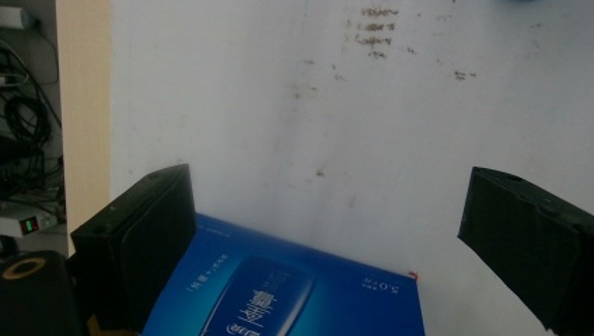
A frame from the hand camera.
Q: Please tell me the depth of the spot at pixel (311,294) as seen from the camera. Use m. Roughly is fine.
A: Depth: 0.24 m.
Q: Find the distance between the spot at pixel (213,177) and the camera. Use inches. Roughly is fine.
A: The camera is 13 in from the spot at pixel (213,177).
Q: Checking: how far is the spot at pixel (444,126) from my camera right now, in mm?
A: Depth: 257 mm.
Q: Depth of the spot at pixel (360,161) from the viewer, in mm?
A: The camera is 282 mm from the spot at pixel (360,161).
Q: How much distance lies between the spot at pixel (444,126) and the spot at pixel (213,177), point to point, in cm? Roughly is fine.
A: Just about 23 cm.
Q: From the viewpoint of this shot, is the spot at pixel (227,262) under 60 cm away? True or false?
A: True.
